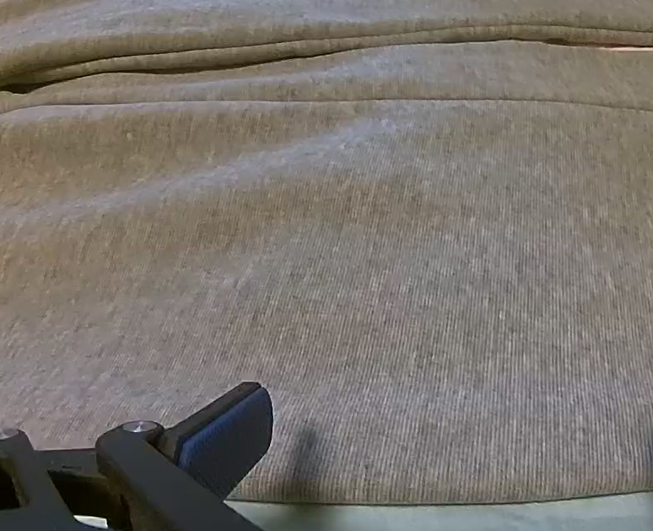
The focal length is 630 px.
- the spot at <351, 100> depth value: 11in
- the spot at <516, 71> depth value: 12in
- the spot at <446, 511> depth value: 7in
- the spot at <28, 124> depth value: 12in
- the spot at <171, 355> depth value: 9in
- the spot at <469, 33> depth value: 13in
